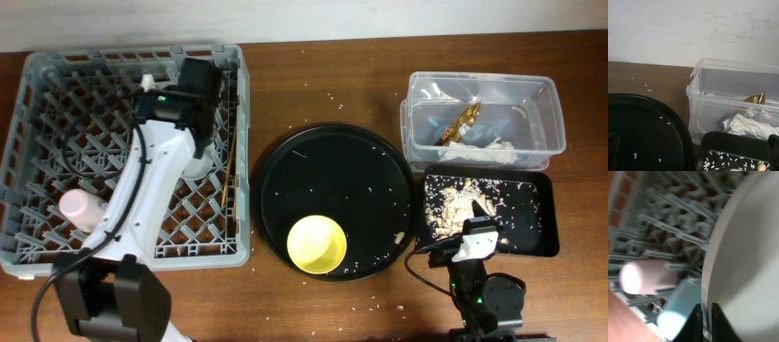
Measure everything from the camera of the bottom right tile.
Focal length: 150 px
Input: How long would the pink cup near column 646, row 275 be if I held it up to a ruler in centimetres? Just the number.
Output: 10.4
Input: The pink cup near column 646, row 275: how wide in centimetres? Just the number.
Output: 6.1
Input: Tell me: the blue cup near column 677, row 313 or the pink cup near column 646, row 275, which is nearer the camera?
Output: blue cup
